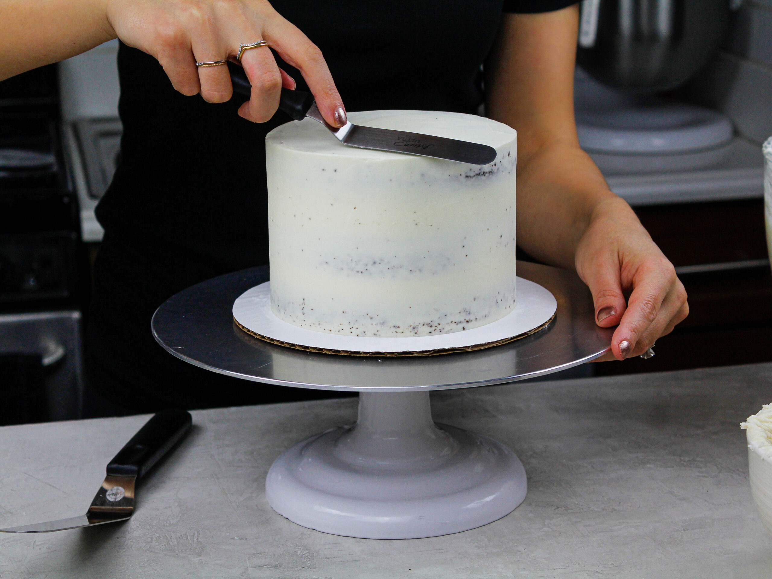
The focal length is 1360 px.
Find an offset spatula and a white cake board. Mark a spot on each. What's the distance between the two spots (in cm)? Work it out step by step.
Offset spatula: at (374, 134), depth: about 89.6 cm
White cake board: at (464, 340), depth: about 89.9 cm
Offset in the image plane: about 14.8 cm
Depth offset = 89.9 - 89.6 = 0.3 cm
Distance = sqrt(offset in the image plane^2 + depth offset^2) = sqrt(14.8^2 + 0.3^2) = 14.8 cm
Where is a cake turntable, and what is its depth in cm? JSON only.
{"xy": [393, 413], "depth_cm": 94.7}
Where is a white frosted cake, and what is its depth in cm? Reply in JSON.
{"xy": [390, 229], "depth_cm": 88.4}
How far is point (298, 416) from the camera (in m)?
1.077
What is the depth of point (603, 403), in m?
1.088
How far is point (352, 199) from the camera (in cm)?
88.3
